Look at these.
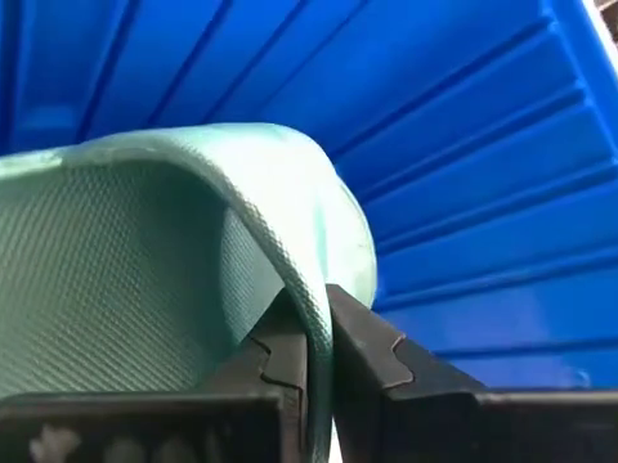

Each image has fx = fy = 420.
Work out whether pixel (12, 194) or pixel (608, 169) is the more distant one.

Pixel (608, 169) is deeper.

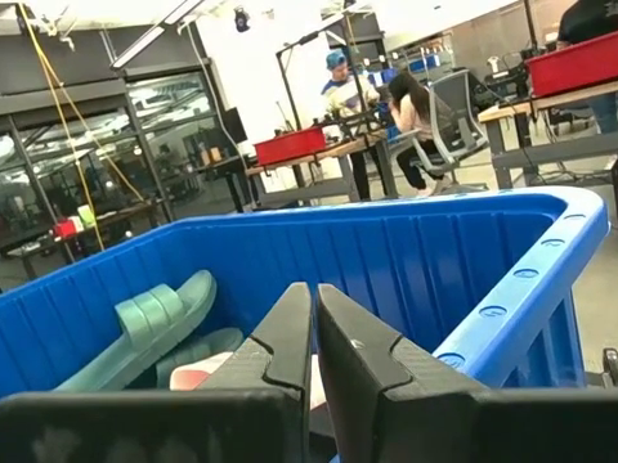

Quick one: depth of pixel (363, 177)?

It's roughly 371.7 centimetres from the lens.

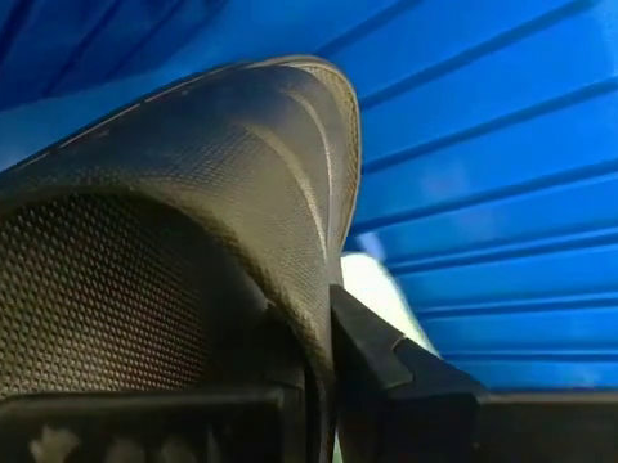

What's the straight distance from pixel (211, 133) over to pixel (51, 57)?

Around 9.6 centimetres.

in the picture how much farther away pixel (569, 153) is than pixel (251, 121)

7.9 centimetres farther.

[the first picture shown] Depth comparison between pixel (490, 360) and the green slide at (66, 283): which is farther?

I think pixel (490, 360).

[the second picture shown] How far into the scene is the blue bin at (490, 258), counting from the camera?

Looks like 30.3 centimetres.

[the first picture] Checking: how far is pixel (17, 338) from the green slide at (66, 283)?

That's roughly 1.9 centimetres.

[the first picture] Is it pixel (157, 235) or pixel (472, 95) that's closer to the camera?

Pixel (157, 235) is nearer the lens.

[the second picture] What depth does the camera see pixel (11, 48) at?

413.2 centimetres or so.

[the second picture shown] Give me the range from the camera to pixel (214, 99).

556.8 centimetres from the camera.

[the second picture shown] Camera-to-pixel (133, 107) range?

Somewhere near 495.0 centimetres.

